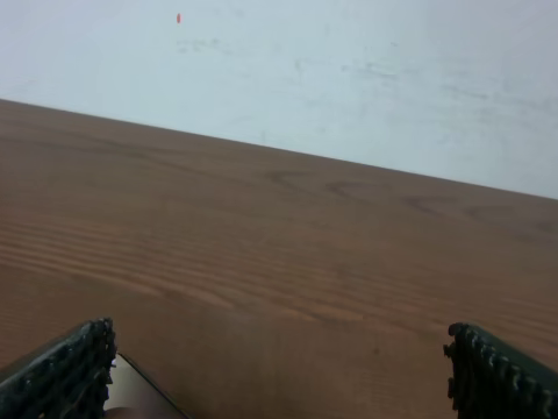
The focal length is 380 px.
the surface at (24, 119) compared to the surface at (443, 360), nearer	The surface at (443, 360).
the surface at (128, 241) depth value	14.4 inches.
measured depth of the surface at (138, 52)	21.9 inches.
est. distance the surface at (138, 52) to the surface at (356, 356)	19.9 inches.
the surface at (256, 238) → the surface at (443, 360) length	8.2 inches.
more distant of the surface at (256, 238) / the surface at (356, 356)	The surface at (256, 238).
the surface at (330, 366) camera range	11.1 inches.
